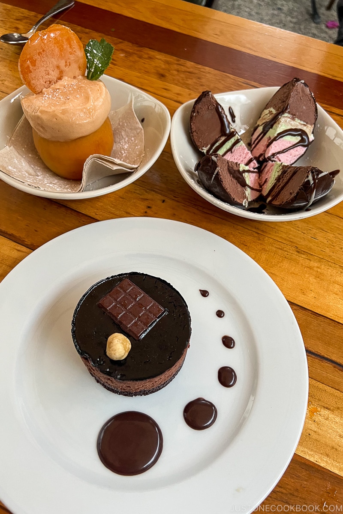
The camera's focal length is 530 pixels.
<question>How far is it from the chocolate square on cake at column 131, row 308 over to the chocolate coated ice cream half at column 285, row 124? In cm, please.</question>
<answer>23.8 cm</answer>
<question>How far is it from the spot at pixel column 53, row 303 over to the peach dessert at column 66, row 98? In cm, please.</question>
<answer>16.1 cm</answer>
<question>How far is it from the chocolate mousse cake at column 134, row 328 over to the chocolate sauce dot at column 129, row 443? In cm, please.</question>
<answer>7.8 cm</answer>
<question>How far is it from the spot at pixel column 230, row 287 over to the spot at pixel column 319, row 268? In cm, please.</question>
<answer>8.3 cm</answer>
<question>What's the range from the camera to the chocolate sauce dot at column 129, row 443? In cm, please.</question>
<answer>36.3 cm</answer>
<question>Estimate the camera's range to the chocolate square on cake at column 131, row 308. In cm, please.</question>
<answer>38.5 cm</answer>
